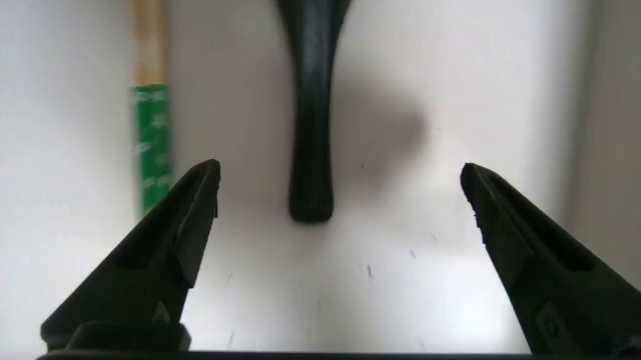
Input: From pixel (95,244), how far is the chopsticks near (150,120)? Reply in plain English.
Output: Around 69 mm, point to point.
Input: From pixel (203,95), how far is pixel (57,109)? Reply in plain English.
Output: Around 68 mm, point to point.
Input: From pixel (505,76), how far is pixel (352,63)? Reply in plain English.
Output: Around 82 mm, point to point.
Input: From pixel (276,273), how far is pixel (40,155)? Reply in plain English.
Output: Around 127 mm, point to point.
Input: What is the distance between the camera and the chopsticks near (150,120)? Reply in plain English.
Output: Roughly 151 mm from the viewpoint.
